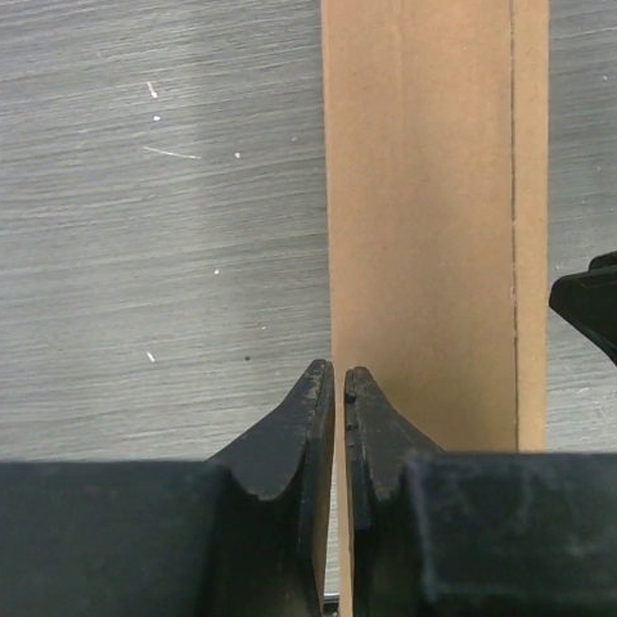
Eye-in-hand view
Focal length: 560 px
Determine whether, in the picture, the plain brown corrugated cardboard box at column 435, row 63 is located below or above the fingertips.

Above

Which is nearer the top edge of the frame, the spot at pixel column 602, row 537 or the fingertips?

The fingertips

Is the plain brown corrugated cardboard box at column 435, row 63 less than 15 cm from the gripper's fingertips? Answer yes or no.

Yes

